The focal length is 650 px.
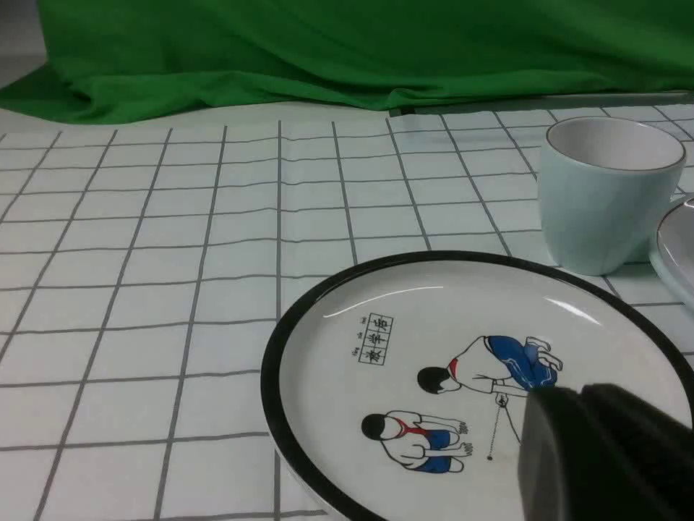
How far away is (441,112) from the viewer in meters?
0.601

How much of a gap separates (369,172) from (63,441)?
0.301 m

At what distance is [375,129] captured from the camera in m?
0.573

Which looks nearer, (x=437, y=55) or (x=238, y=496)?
(x=238, y=496)

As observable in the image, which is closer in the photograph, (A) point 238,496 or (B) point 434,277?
(A) point 238,496

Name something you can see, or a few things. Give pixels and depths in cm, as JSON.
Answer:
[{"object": "cup", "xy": [611, 195], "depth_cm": 34.7}, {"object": "cartoon plate", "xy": [481, 377], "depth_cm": 31.4}]

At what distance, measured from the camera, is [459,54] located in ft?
2.015

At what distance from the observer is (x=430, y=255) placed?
36.9cm

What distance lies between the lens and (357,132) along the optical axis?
0.571 meters

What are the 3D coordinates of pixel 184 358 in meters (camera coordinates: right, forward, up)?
(-0.083, 0.331, -0.050)

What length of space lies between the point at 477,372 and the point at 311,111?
0.365m

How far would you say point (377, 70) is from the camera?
24.45 inches

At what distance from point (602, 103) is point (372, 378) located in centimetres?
42.6

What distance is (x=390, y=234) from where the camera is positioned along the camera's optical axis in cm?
43.1

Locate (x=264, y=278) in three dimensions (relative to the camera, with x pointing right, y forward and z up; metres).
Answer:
(-0.050, 0.390, -0.011)

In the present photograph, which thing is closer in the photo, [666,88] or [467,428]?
[467,428]

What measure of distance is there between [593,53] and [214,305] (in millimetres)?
447

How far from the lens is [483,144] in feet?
1.786
